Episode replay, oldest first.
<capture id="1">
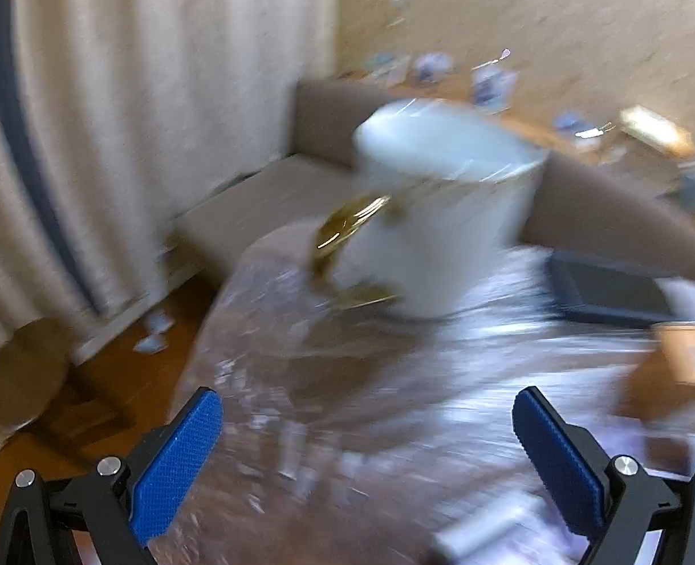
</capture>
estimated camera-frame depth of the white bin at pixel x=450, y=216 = 146 mm.
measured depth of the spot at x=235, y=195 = 1188 mm.
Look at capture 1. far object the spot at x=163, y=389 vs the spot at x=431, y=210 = The spot at x=163, y=389.
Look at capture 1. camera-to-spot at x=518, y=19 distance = 859 mm.
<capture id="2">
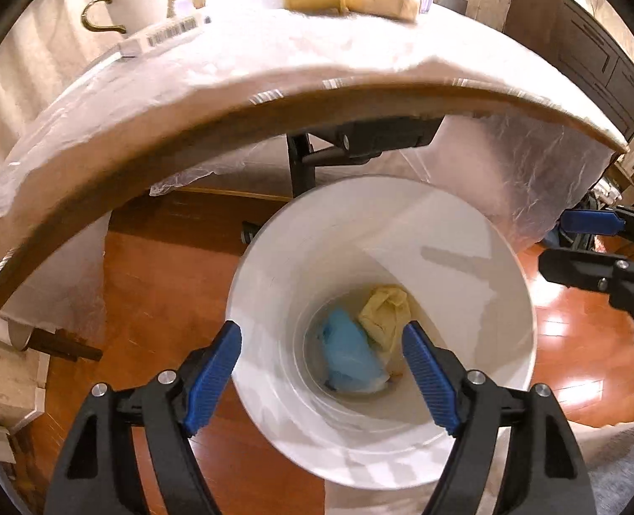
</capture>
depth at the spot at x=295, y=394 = 233 mm.
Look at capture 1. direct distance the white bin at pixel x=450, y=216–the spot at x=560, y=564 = 183 mm.
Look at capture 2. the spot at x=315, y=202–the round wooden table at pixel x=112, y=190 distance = 192 mm.
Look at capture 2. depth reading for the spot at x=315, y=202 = 233 mm.
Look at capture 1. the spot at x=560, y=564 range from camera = 107 mm.
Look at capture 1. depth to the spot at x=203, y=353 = 197 mm.
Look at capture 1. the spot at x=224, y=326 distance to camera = 211 mm.
